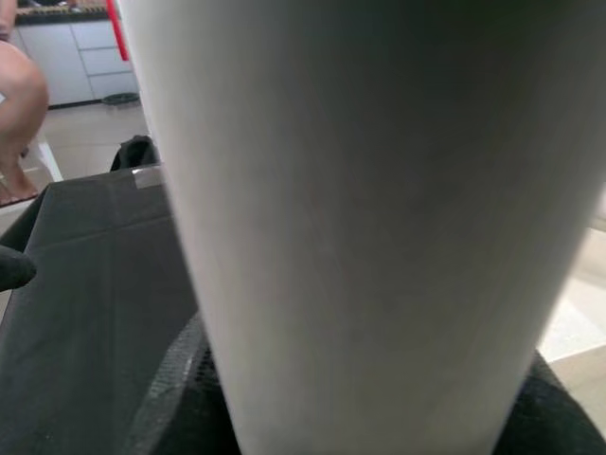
Tell me the distance from the viewpoint to the point at [344, 164]. [cm] Answer in JSON. Answer: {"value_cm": 4.2}
Tell me the distance from the viewpoint to the point at [183, 380]. [cm] Answer in JSON. Answer: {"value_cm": 6.2}
Tell me the distance from the viewpoint to the point at [425, 96]. [cm] Answer in JSON. Answer: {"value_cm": 3.8}
Tell me the distance from the viewpoint to the point at [334, 174]. [cm] Answer in JSON. Answer: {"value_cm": 4.3}
Tell me the distance from the viewpoint to the point at [418, 257]. [cm] Answer in JSON. Answer: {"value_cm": 4.6}
Tell me the distance from the viewpoint to the point at [67, 340]. [cm] Answer in JSON. Answer: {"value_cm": 33.7}
Length of the straight line joining the point at [477, 81] and the point at [425, 96]? [cm] Answer in JSON. Answer: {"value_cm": 0.5}
Is the point at [477, 81] nearer than 2 centimeters to the camera or not? Answer in JSON. Answer: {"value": false}
